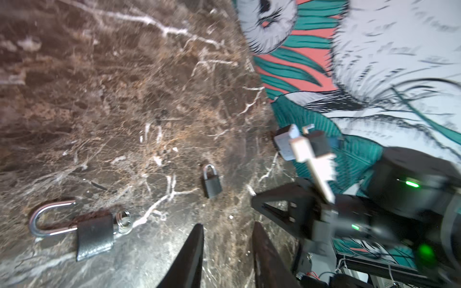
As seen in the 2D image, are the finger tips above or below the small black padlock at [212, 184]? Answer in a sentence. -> The finger tips appear below the small black padlock at [212, 184] in the 2D image.
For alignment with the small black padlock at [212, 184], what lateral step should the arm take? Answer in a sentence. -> For the fingers to line up with the small black padlock at [212, 184], the hand should shift 2.0cm left.
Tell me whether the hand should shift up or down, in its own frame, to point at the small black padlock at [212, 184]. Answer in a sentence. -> To aim directly at the small black padlock at [212, 184], the end effector must shift, in its own frame, down.
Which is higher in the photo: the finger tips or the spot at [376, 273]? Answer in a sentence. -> The finger tips are higher in the photo.
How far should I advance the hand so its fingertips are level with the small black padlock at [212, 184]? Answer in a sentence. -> The approach depth from the fingertips to the small black padlock at [212, 184] is about 14.8cm.
